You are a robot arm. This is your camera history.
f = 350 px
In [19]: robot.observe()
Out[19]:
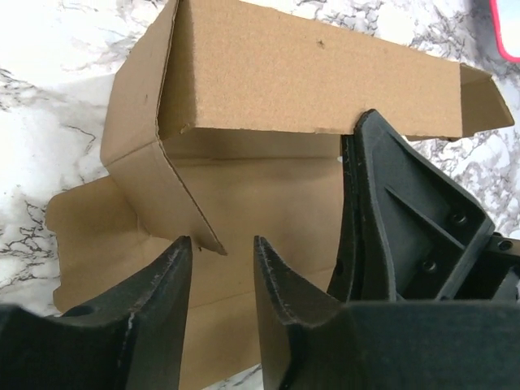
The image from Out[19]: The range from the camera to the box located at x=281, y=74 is 14 cm.
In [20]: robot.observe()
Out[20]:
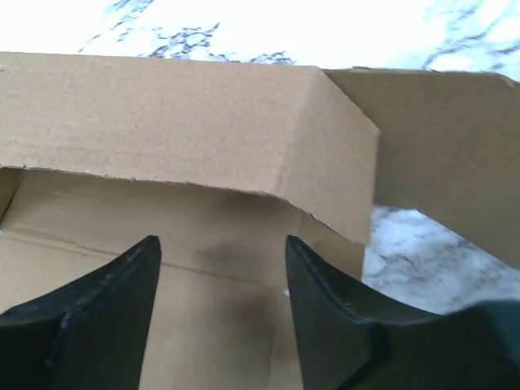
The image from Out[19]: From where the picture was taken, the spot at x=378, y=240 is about 17 cm away.
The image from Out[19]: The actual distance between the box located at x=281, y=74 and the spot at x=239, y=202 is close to 11 cm.
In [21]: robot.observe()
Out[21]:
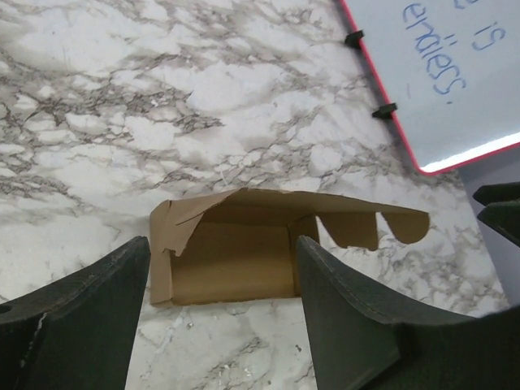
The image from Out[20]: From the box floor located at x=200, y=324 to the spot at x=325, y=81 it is 14 cm.
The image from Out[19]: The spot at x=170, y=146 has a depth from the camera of 21 cm.
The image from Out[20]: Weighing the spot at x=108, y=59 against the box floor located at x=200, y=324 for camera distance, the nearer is the spot at x=108, y=59.
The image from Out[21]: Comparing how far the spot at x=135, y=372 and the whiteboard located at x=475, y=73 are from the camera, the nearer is the spot at x=135, y=372.
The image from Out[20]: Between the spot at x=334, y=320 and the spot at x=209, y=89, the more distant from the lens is the spot at x=209, y=89.
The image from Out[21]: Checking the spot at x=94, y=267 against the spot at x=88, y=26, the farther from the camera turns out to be the spot at x=88, y=26.
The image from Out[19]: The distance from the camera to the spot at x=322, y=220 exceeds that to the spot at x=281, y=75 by 15 cm.
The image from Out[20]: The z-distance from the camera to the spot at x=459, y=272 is 18 cm.
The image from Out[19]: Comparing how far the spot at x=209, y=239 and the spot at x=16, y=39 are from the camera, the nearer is the spot at x=209, y=239.
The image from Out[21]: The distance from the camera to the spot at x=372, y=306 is 8 cm.
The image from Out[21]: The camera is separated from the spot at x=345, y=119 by 60 cm.
